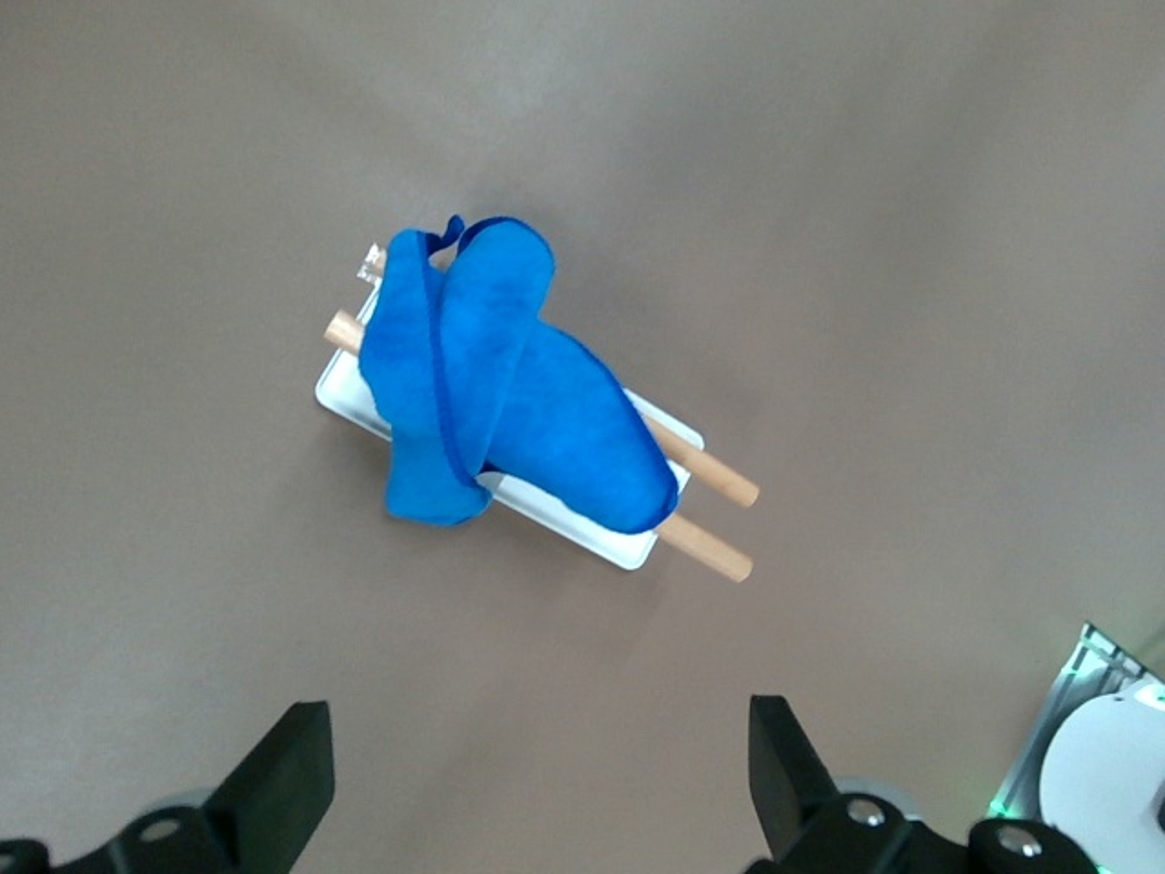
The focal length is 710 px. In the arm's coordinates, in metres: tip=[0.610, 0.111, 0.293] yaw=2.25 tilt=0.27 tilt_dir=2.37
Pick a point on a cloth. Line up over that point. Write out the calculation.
Cloth: at (479, 386)
Going straight down, the gripper lands at: (448, 519)
Error right in the picture: about 0.006 m
Error up in the picture: about 0.080 m
Picture right, in the arm's axes = (cos(yaw), sin(yaw)) = (cos(2.25), sin(2.25)) = (-0.628, 0.778)
Picture up, in the arm's axes = (-sin(yaw), cos(yaw)) = (-0.778, -0.628)
Move = error right * picture right + error up * picture up = 0.006 * (-0.628, 0.778) + 0.080 * (-0.778, -0.628) = (-0.066, -0.046) m
Target = tip + move = (0.610, 0.111) + (-0.066, -0.046) = (0.544, 0.065) m
Distance to move = sqrt((-0.066)^2 + (-0.046)^2) = 0.080 m
Already lined up (within 0.02 m)? 0.080 >= 0.02, so no
